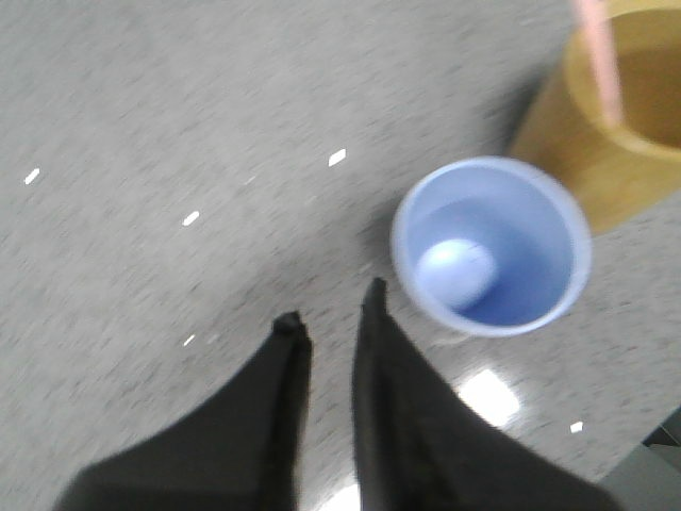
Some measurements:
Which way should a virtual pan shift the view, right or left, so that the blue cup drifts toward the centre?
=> Right
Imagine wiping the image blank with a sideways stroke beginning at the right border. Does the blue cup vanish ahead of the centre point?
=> Yes
